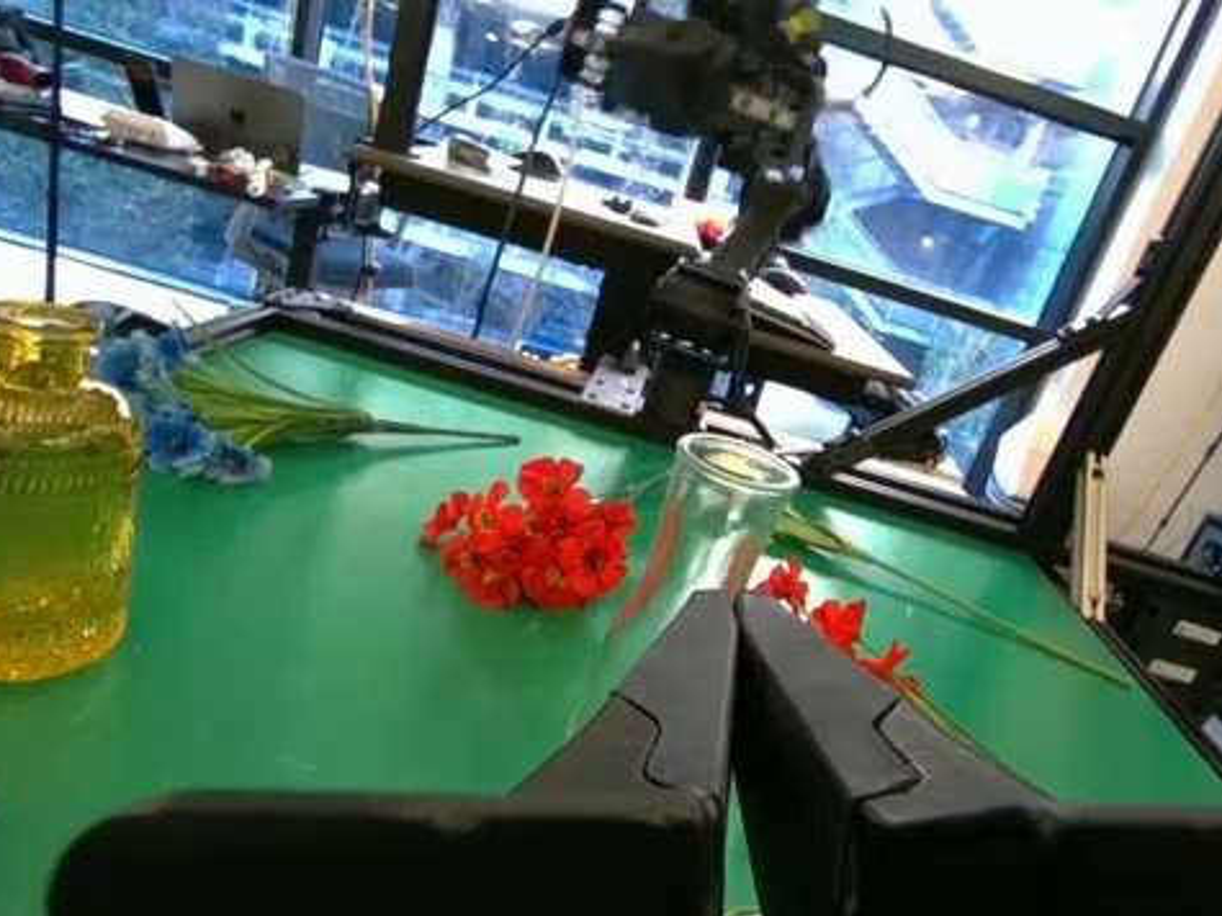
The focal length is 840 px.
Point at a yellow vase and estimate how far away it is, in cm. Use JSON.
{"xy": [24, 433], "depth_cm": 28.0}
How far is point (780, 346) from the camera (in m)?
1.22
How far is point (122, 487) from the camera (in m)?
0.31
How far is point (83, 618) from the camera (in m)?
0.32
